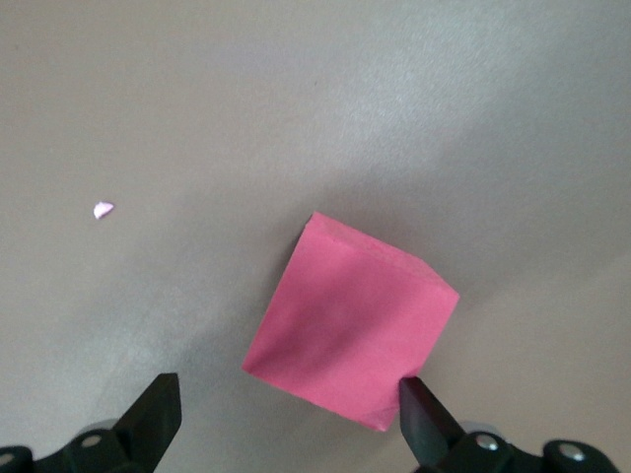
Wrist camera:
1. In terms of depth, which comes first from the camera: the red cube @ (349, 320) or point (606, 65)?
red cube @ (349, 320)
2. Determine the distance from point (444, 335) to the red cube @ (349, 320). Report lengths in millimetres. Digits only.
85
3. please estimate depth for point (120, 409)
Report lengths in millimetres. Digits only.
215
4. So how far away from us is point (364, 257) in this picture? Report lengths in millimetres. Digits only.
132
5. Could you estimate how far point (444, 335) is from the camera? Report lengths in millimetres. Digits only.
197
